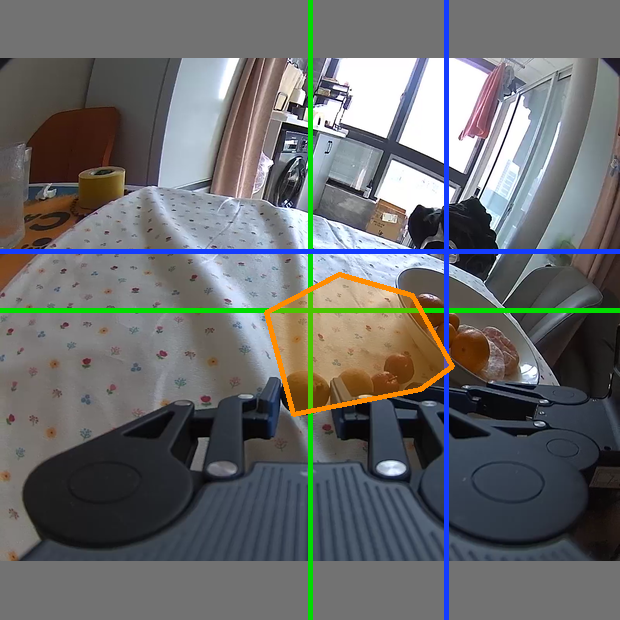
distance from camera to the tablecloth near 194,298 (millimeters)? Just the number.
228
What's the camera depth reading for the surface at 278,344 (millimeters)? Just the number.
228
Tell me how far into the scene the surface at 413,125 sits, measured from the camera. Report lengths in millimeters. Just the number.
2111
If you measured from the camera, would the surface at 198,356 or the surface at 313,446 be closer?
surface at 313,446
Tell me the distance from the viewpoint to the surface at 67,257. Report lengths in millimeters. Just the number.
213
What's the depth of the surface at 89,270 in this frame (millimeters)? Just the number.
215
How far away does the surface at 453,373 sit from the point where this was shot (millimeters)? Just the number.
228
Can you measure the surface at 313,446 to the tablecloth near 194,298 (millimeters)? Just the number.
151
